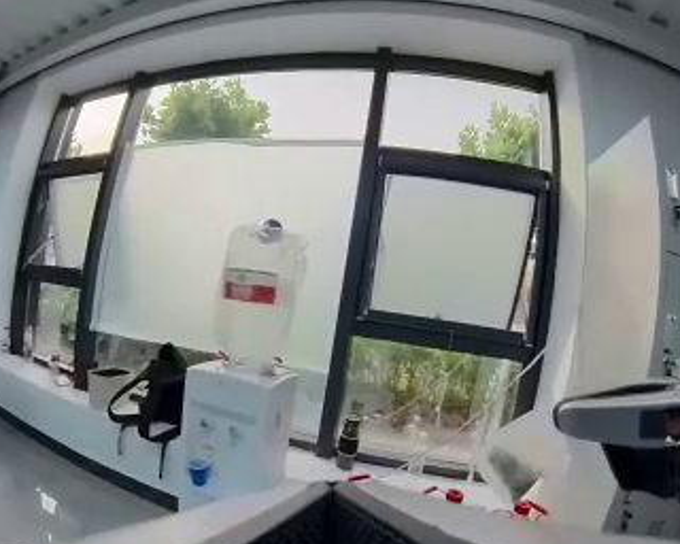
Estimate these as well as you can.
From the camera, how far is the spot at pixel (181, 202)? The spot at pixel (181, 202) sits 6.1 ft from the camera.
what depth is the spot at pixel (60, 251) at Looking through the camera, the spot at pixel (60, 251) is about 6.7 ft away.
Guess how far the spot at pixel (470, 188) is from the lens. The estimated depth of the spot at pixel (470, 188) from the camera is 5.3 ft.
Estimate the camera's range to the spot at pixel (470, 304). The distance from the camera to the spot at pixel (470, 304) is 5.1 ft.
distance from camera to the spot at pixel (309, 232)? From where the picture was taken, the spot at pixel (309, 232) is about 5.6 ft away.
